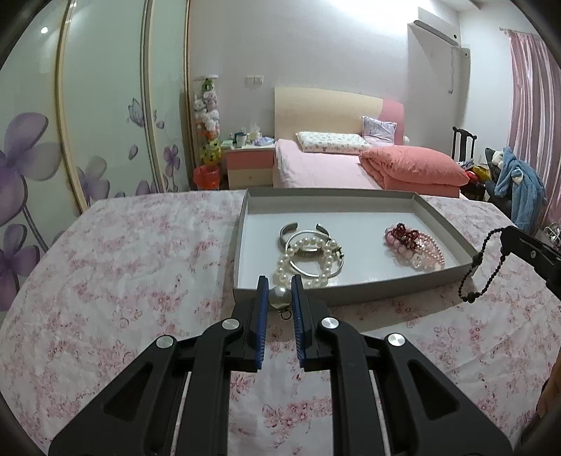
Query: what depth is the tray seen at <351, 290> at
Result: 18.5 centimeters.
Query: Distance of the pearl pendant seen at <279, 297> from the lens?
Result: 12.0 centimeters.
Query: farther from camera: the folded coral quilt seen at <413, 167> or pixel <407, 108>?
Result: Pixel <407, 108>.
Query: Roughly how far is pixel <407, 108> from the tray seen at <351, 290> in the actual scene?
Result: 275.0 centimeters.
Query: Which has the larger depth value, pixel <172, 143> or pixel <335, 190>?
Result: Pixel <172, 143>.
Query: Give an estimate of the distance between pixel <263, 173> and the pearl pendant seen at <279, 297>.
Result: 194.6 centimeters.
